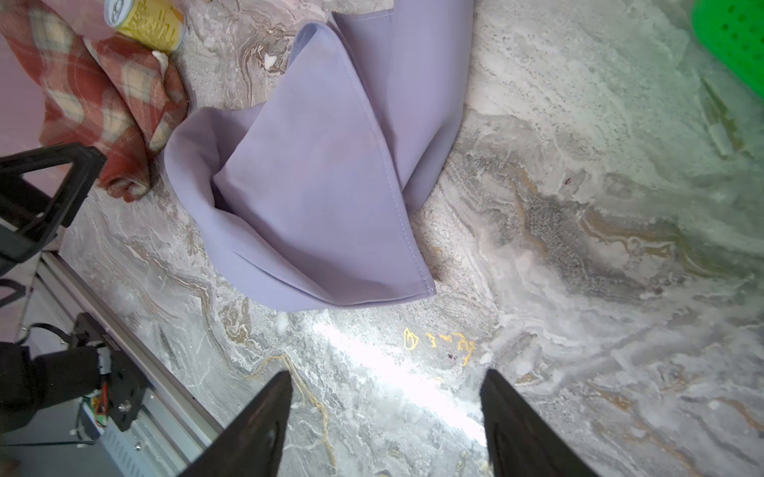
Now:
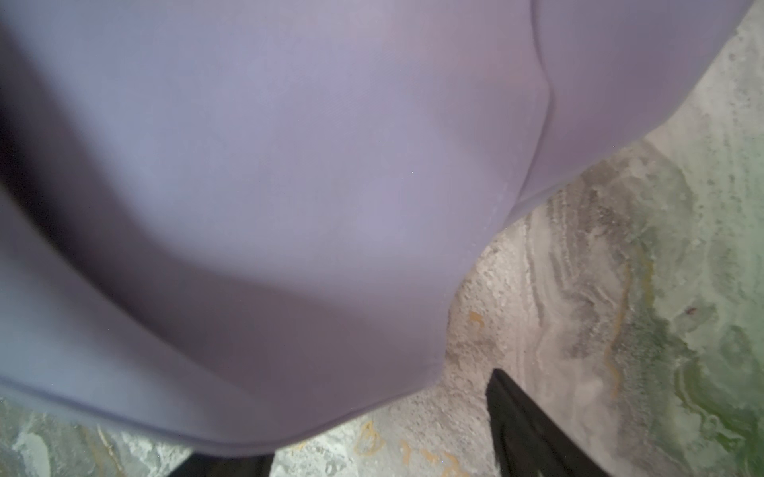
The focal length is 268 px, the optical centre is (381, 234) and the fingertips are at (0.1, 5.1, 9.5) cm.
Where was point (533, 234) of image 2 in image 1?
[446, 192]
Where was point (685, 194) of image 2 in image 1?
[522, 124]
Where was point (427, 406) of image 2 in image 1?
[432, 308]
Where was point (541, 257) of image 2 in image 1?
[456, 201]
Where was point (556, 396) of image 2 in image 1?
[505, 272]
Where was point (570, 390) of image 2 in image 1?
[511, 265]
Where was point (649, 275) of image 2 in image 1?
[526, 176]
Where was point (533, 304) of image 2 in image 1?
[464, 227]
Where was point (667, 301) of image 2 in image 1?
[547, 184]
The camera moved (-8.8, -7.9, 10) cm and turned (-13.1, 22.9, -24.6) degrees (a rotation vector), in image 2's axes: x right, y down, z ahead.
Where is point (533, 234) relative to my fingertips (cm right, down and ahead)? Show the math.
Match in image 1: (446, 192)
Lens distortion: small
With the camera's turn undone = (446, 192) rotated by (13.1, -22.9, 24.6) degrees = (366, 138)
Parallax in x = 366 - 533 = -167 px
Pixels from centre = 366 - 381 = -15 px
Depth = (focal length · move right - pixels from centre · move ahead) / parallax = (268 · (-8.8) - (-15) · 10) / (-167) = (-2358.4 - (-150)) / (-167) = -2208.4 / (-167) = 13.2 cm
Right of the camera = (x - centre x) · depth / focal length = (533 - 381) · 13.2 / 268 = 7.5 cm
Down from the camera = (y - centre y) · depth / focal length = (234 - 234) · 13.2 / 268 = 0.0 cm
From the fingertips = (right, down, depth) - fingertips = (7.5, 0.0, 13.2) - (0.1, 5.1, 9.5) = (7.4, -5.1, 3.7) cm
Would the fingertips close on that exact spot? no
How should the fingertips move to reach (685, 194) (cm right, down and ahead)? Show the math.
Match in image 1: (522, 124)
Lens distortion: small
With the camera's turn undone = (522, 124) rotated by (13.1, -22.9, 24.6) degrees = (455, 115)
Parallax in x = 455 - 685 = -230 px
Pixels from centre = 455 - 381 = 74 px
Depth = (focal length · move right - pixels from centre · move ahead) / parallax = (268 · (-8.8) - 74 · 10) / (-230) = (-2358.4 - 740) / (-230) = -3098.4 / (-230) = 13.5 cm
Right of the camera ≈ 15.3 cm
Down from the camera ≈ -1.8 cm
From the fingertips = (right, down, depth) - fingertips = (15.3, -1.8, 13.5) - (0.1, 5.1, 9.5) = (15.2, -6.9, 4.0) cm
Would the fingertips close on that exact spot? no
